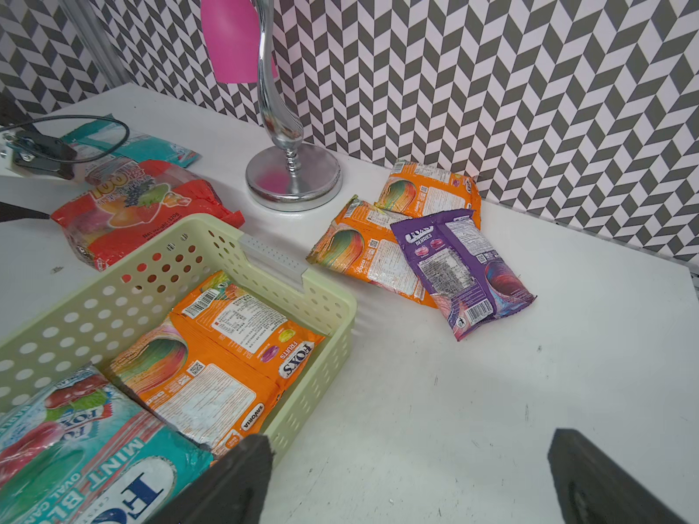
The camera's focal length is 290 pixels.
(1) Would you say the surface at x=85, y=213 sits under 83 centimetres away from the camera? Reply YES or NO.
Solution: YES
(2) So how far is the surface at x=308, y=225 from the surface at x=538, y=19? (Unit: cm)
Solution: 37.9 centimetres
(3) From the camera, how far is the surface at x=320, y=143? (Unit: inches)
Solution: 22.9 inches
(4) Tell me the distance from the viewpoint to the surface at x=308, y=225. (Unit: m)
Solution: 0.451 metres
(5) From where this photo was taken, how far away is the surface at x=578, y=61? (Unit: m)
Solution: 0.334 metres
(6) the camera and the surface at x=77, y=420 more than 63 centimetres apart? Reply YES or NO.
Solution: NO
